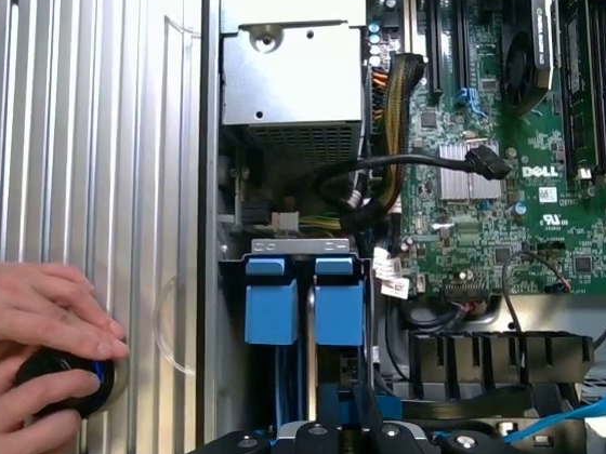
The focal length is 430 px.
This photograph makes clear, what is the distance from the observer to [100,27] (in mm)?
397

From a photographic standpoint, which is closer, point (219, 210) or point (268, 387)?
point (219, 210)

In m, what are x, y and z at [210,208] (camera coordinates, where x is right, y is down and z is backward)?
(-0.040, -0.008, -0.186)

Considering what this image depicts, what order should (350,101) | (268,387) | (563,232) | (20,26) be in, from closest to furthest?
(350,101) → (268,387) → (563,232) → (20,26)

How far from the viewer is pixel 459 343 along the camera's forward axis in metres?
0.24

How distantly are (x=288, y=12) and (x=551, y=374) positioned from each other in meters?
0.24

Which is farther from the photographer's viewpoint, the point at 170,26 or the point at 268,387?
the point at 170,26

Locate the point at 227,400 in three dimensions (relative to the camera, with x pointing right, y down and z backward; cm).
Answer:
(-3.5, 8.1, -19.7)

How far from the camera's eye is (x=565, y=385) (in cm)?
23.4

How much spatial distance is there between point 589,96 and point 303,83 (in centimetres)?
22.8

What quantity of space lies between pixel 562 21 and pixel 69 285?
42.8 cm

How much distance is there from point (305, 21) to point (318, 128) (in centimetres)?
4.9

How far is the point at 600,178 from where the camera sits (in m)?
0.30

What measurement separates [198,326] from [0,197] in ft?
1.03

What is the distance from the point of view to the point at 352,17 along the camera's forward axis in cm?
19.2

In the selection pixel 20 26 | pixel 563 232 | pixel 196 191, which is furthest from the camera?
pixel 20 26

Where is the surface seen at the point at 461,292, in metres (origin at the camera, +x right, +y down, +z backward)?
(0.119, 0.049, -0.314)

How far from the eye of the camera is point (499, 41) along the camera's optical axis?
336mm

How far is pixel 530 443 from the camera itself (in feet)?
0.75

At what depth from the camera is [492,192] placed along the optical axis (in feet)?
1.03

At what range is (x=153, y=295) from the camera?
36.5cm

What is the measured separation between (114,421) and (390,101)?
334 millimetres

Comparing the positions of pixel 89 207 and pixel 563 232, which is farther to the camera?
pixel 89 207
